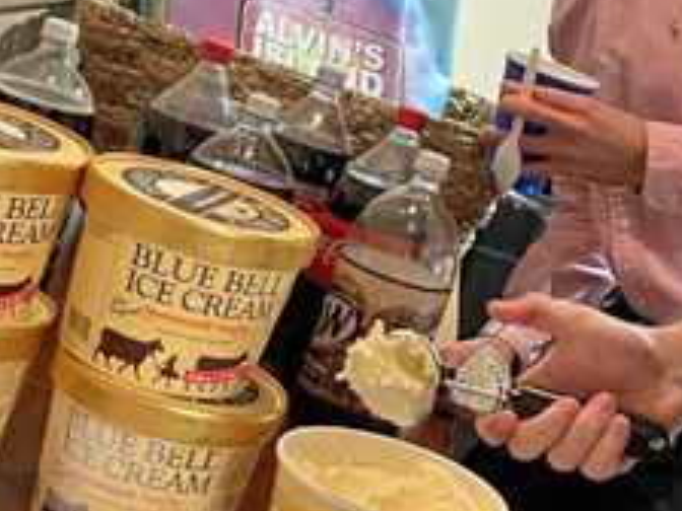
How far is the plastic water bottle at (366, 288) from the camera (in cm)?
125.9
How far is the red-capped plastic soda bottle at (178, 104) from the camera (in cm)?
148.6
